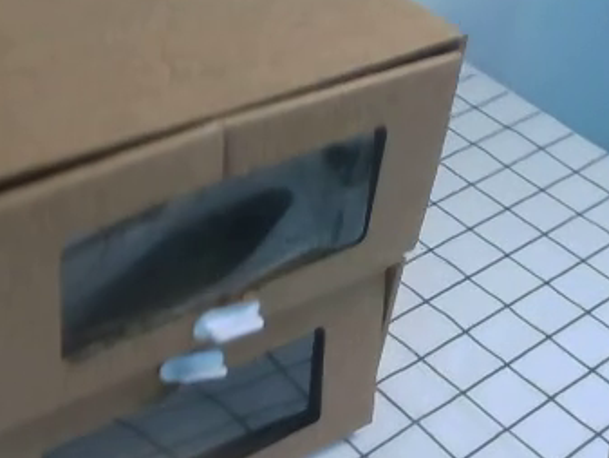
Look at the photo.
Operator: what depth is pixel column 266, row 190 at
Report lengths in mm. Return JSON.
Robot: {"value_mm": 494}
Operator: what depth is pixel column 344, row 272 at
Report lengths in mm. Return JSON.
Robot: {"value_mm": 560}
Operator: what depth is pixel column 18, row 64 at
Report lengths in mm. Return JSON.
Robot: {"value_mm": 435}
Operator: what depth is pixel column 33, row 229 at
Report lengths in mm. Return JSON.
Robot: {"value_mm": 395}
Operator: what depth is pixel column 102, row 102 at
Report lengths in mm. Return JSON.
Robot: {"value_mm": 423}
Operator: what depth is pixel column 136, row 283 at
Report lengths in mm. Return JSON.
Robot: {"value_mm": 468}
